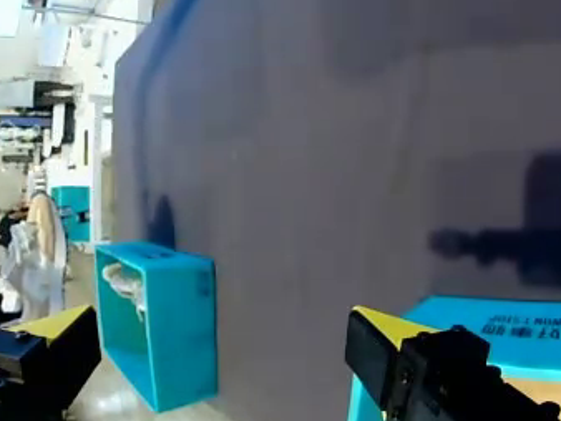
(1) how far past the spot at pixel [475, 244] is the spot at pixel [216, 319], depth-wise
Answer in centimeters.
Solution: 33.6
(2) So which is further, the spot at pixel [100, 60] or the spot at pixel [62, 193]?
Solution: spot at pixel [100, 60]
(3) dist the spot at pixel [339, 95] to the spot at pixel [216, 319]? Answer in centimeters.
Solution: 46.1
